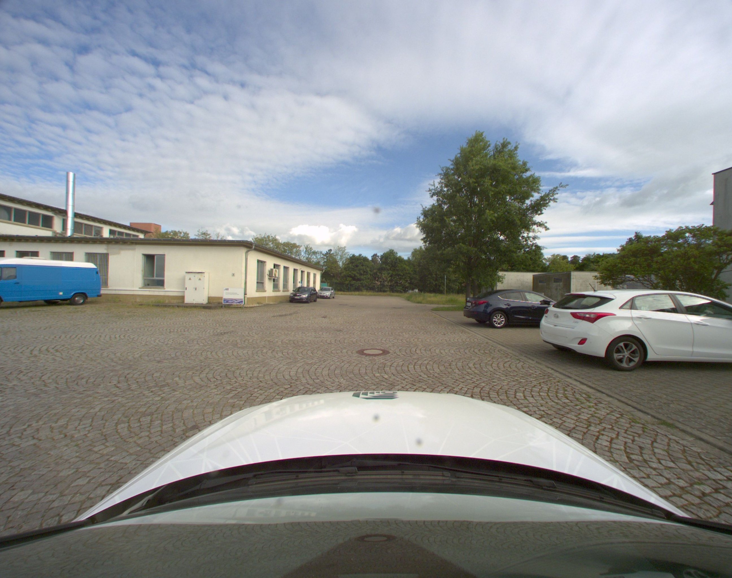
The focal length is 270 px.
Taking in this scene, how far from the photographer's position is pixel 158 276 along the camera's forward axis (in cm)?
1999

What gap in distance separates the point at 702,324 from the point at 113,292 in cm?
2679

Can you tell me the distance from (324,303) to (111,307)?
13892 mm

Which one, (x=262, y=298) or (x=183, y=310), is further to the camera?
(x=262, y=298)

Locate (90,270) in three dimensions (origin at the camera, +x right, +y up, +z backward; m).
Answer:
(-16.44, 0.99, -16.05)

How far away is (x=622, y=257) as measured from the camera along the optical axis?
38.1ft

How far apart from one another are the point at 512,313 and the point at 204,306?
632 inches

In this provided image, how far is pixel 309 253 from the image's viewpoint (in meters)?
67.5

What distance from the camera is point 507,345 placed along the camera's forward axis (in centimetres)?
713

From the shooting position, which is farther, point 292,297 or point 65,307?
point 292,297

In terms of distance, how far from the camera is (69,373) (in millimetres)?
4744

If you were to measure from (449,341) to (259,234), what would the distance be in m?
67.6

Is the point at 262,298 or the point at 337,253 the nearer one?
the point at 262,298

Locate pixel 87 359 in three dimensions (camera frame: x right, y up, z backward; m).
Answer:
(-5.73, -1.45, -5.54)

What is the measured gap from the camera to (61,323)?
9330mm

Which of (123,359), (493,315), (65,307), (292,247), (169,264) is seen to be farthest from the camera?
(292,247)

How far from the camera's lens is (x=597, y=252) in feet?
220

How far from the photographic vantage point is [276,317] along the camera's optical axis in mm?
12567

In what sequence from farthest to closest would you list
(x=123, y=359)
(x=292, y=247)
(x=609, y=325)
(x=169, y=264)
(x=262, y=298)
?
(x=292, y=247), (x=262, y=298), (x=169, y=264), (x=123, y=359), (x=609, y=325)

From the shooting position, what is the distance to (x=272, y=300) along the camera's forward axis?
2316 centimetres

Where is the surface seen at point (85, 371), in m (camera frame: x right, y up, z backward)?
(-5.09, -1.48, -4.88)

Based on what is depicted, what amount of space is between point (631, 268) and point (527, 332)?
19.6ft

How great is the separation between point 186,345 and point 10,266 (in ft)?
44.9
